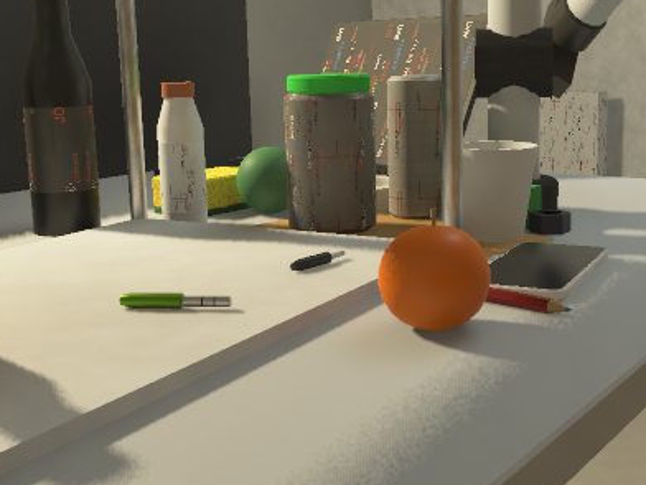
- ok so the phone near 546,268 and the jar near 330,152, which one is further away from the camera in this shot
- The jar.
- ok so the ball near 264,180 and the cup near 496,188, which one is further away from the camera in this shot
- The ball.
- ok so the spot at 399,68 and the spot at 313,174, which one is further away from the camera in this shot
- The spot at 399,68.
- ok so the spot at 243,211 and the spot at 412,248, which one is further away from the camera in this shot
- The spot at 243,211.
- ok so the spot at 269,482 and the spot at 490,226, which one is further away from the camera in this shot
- The spot at 490,226.
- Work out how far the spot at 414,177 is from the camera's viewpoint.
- ~90.0 cm.
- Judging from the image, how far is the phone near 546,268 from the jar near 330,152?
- ~23.8 cm.
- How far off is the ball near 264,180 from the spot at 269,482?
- ~58.9 cm.
